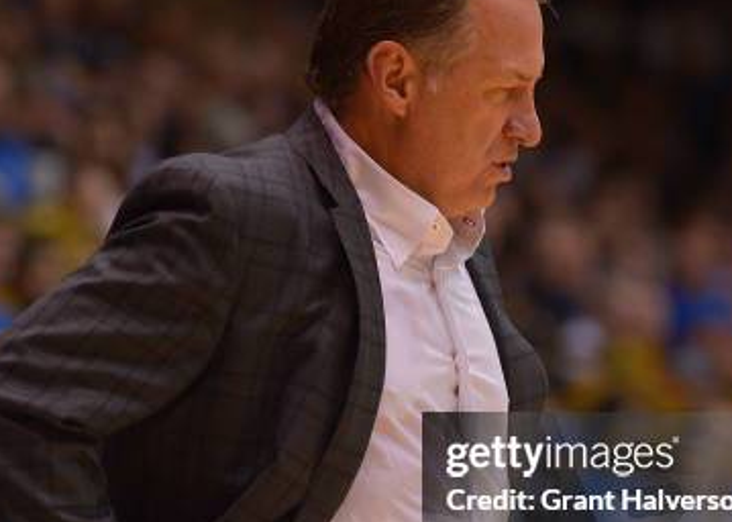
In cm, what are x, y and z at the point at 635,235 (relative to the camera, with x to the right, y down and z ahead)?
(117, -11, 1904)

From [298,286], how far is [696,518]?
1594mm

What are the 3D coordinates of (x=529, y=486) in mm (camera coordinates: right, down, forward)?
(173, 240, 4660)

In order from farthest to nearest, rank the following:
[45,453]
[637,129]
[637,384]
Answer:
[637,129], [637,384], [45,453]

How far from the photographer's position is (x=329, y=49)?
4445mm

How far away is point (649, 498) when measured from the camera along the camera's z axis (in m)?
4.85

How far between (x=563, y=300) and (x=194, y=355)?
12690 millimetres

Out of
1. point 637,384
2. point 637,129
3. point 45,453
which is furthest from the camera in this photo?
point 637,129

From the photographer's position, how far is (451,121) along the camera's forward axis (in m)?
4.31

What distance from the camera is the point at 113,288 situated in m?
4.00

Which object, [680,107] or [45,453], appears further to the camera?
[680,107]

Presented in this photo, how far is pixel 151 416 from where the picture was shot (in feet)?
13.5

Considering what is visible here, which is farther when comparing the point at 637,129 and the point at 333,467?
the point at 637,129

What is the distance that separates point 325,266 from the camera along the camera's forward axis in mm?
4184

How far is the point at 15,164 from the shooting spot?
15.1 m

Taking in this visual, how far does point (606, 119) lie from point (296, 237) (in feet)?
59.6

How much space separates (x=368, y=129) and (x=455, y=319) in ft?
0.70

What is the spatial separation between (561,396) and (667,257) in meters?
4.97

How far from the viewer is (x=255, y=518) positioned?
13.2ft

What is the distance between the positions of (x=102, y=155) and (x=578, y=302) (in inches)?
95.7

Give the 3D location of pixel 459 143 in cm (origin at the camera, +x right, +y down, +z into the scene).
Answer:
(9, -12, 433)

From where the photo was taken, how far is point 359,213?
4.30 meters
